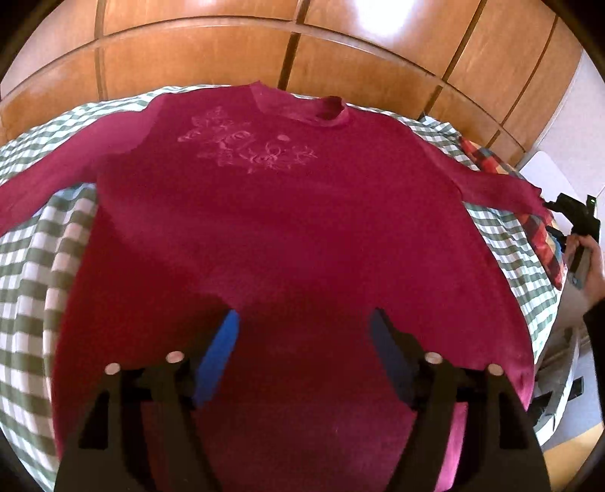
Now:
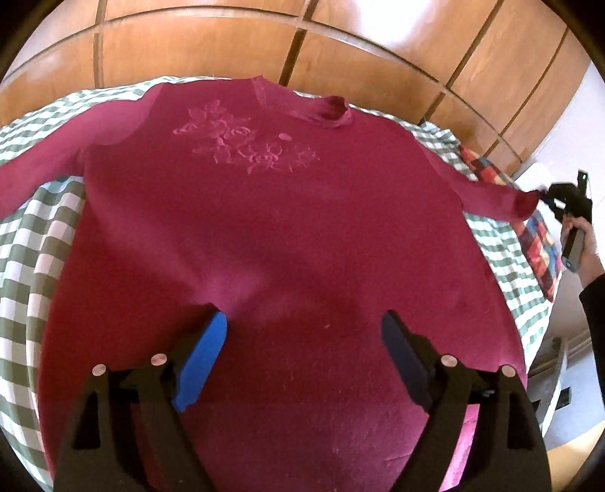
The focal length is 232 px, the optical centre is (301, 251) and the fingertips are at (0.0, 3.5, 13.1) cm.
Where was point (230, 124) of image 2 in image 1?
[231, 129]
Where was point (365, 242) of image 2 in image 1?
[365, 237]
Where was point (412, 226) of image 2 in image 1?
[411, 219]
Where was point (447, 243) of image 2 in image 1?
[448, 234]
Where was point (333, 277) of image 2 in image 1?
[335, 273]
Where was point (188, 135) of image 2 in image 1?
[191, 141]
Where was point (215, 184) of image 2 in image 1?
[219, 185]
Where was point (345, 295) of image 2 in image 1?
[346, 289]
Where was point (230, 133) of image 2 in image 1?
[231, 137]
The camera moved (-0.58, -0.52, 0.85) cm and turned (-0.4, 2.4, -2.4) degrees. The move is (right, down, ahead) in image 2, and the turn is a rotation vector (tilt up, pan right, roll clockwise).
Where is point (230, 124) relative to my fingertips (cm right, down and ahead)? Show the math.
In image 1: (231, 129)
Lens distortion: too large to triangulate
Depth: about 20.1 cm
Right of the camera: about -7.2 cm
Down from the camera: about -12.7 cm
From the fingertips = (right, down, depth) - fingertips = (-7.2, -12.7, 20.1) - (0.0, 3.5, 13.1) = (-7.2, -16.2, 7.0) cm
Between the fingers? no
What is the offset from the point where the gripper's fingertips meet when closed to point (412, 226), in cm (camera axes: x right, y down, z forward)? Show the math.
In image 1: (411, 219)
Lens distortion: small
Corrected for the turn = (411, 219) rotated by (0.4, -2.4, 2.4) degrees = (401, 222)
Parallax in x = 401 - 412 = -11 px
Pixels from centre = 401 - 301 = 100 px
Depth = (focal length * move right - pixels from centre * move ahead) / parallax = (232 * (-0.58) - 100 * 0.85) / (-11) = (-134.56 - 85) / (-11) = -219.56 / (-11) = 20.0 cm
Right of the camera: about 10.4 cm
Down from the camera: about -2.3 cm
From the fingertips = (right, down, depth) - fingertips = (10.4, -2.3, 20.0) - (0.0, 3.5, 13.1) = (10.4, -5.8, 6.9) cm
Between the fingers? no
